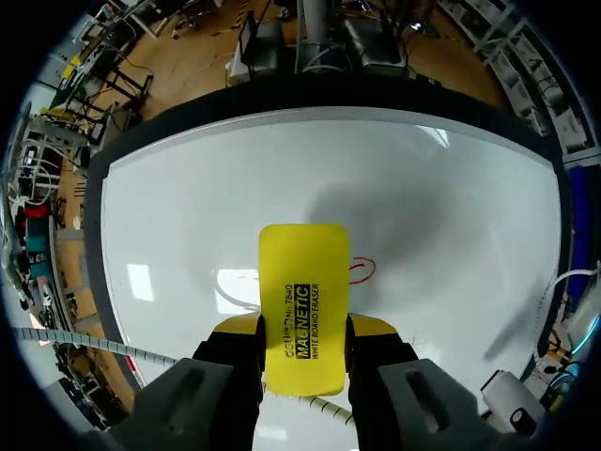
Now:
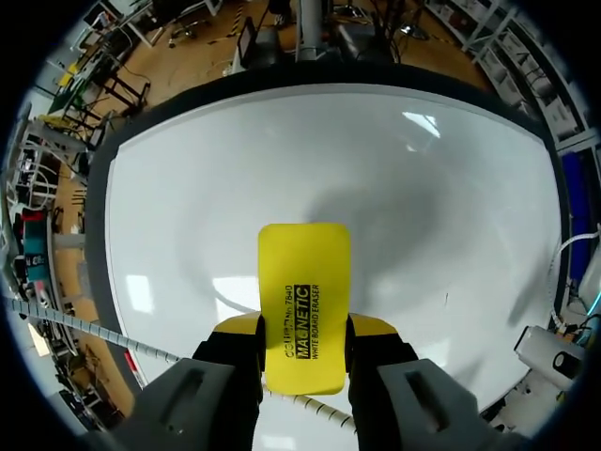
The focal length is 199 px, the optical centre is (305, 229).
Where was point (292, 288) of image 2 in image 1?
moved
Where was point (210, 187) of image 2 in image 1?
[210, 213]
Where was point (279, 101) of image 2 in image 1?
[277, 125]
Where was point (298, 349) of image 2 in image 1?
moved
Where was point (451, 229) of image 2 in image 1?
[438, 268]
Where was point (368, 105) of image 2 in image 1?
[370, 134]
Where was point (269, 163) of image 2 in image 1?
[264, 196]
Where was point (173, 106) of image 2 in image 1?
[174, 120]
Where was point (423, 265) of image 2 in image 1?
[405, 300]
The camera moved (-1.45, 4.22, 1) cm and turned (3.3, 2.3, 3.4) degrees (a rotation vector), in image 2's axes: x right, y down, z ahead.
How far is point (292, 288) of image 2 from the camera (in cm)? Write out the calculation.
Match in image 1: it moved, so can't triangulate
Depth by eye: about 9.1 cm
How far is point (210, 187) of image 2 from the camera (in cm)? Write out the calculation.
Match in image 1: (210, 213)
Lens distortion: too large to triangulate
Depth by eye: about 17.7 cm
